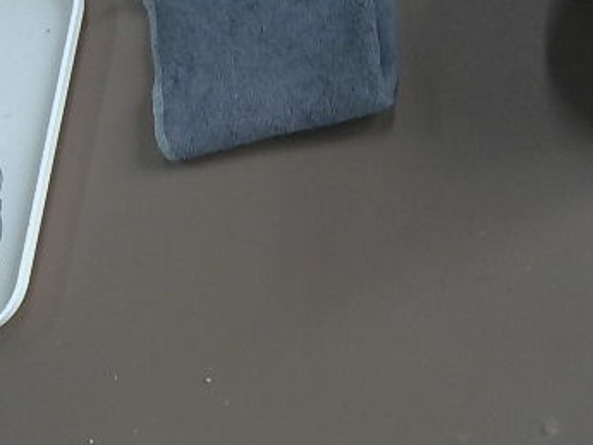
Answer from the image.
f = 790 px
Measured in 3D, the distance from the spot at pixel (353, 133) to the spot at pixel (105, 73) is 15.3 cm.
The range from the camera to the spot at pixel (590, 126) is 33.6 cm.
The real-world distance between the spot at pixel (329, 408) and the spot at pixel (128, 131) is approximately 18.5 cm.
In this image, the depth of the spot at pixel (353, 133) is roughly 37.8 cm.
